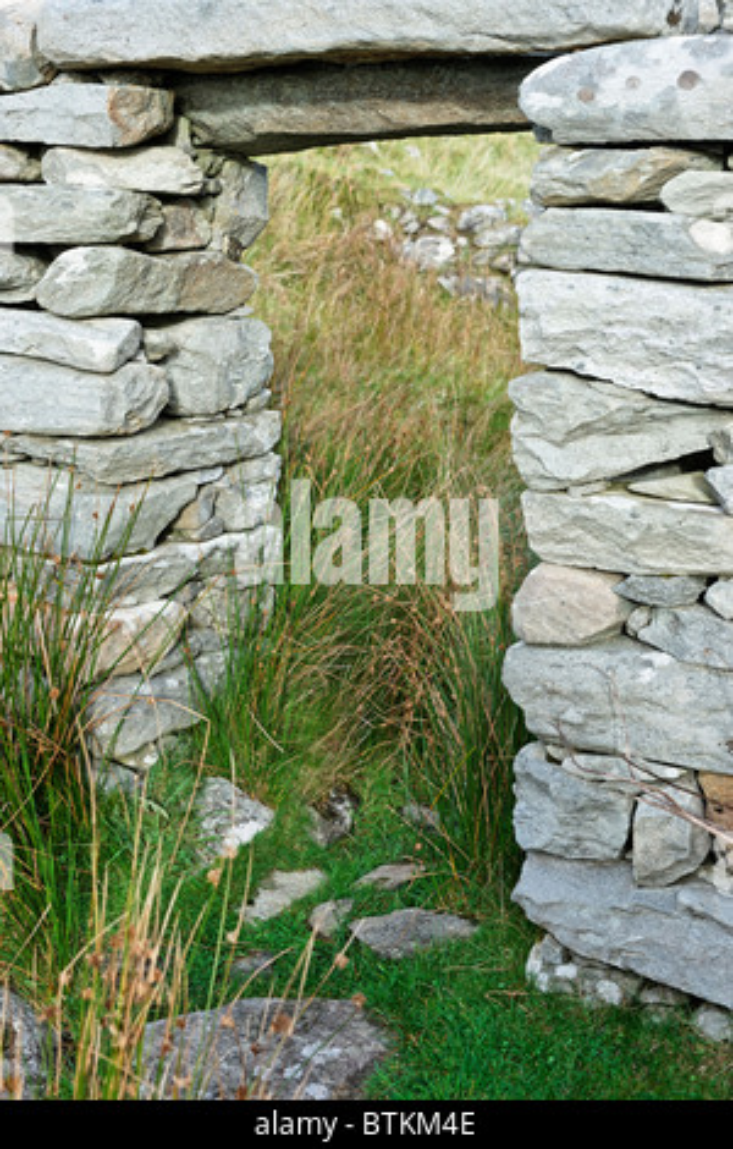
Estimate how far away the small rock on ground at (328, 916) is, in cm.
315.4
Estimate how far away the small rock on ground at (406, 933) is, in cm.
305.7
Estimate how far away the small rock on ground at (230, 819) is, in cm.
342.0
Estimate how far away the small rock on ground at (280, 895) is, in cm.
329.7
